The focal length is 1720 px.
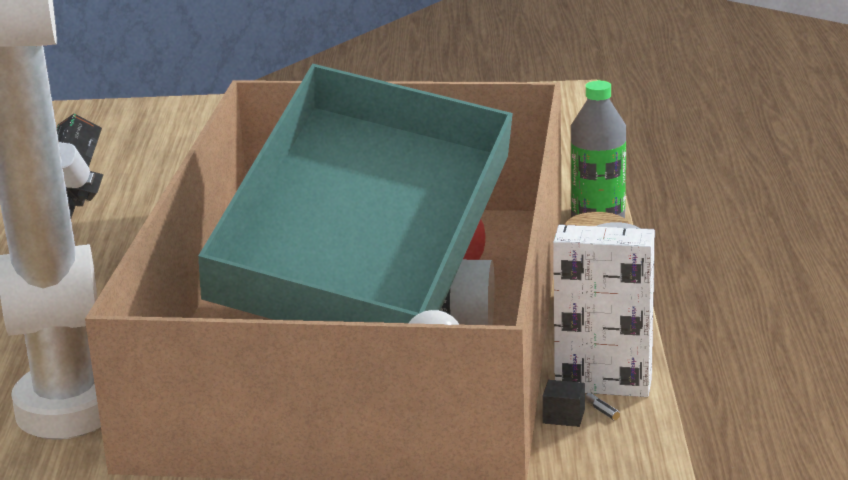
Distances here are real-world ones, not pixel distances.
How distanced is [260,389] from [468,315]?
0.316 meters

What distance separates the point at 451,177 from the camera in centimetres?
187.6

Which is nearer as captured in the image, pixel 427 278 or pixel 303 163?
pixel 427 278

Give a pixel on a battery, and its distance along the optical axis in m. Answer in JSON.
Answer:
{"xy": [602, 406], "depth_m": 1.700}

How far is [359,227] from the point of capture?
1815mm

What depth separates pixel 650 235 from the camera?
1.674 m

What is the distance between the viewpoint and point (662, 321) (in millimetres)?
3586

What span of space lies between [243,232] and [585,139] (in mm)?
456

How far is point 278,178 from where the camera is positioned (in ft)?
6.109

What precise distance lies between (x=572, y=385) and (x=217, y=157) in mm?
556

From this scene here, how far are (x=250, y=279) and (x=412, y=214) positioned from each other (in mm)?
223

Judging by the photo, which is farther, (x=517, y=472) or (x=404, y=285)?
(x=404, y=285)

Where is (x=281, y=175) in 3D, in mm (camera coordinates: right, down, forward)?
(-154, -70, 1866)

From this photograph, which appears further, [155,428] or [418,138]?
[418,138]

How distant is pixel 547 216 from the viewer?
1845mm

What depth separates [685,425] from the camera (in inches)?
127.04

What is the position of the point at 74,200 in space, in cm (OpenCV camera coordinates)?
(-40.1, -4.5, 197.3)

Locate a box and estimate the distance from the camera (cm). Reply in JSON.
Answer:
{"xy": [604, 308], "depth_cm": 169.3}

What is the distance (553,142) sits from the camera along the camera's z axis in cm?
192.9
